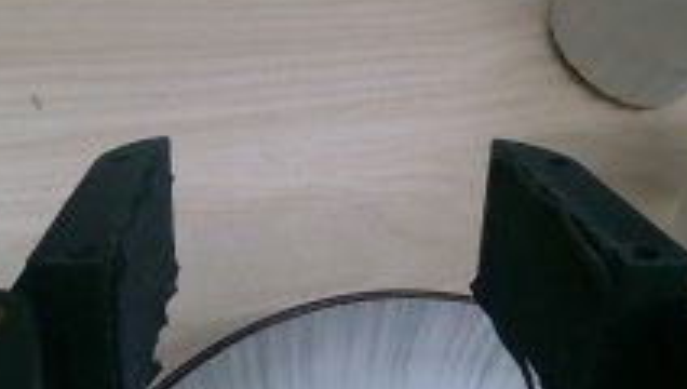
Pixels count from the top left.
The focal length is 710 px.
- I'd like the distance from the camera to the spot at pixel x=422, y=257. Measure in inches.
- 8.5 inches.
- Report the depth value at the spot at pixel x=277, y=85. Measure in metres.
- 0.228 metres.
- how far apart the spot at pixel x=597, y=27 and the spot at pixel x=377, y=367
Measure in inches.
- 6.1 inches.
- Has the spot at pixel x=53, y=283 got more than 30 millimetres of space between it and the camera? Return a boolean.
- True
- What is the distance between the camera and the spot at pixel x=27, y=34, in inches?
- 8.1 inches.
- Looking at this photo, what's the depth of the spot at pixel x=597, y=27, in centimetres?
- 25.5 centimetres.
